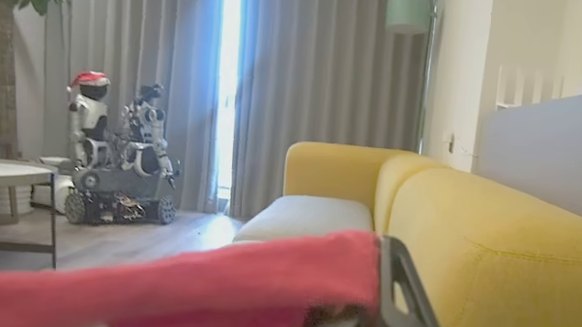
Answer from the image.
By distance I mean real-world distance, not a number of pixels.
For the log: distance between the point at (351, 177) and the point at (213, 191)? Use a full sentence.
Going straight from the point at (351, 177) to the point at (213, 191) covers 1.48 m.
I'd like the distance from the camera to the point at (550, 271). Use a full sentence.
Relative to the camera, the point at (550, 271) sits at a depth of 0.49 m.
Say the depth of the point at (213, 191). Use a full sentence.
From where the picture was taken, the point at (213, 191) is about 4.01 m away.
Tell me the distance from the viewpoint to the point at (114, 106). Use a full sentence.
The point at (114, 106) is at a depth of 4.06 m.
The point at (429, 63) is how far from the camera? Use a full sentence.
The point at (429, 63) lies at roughly 3.63 m from the camera.
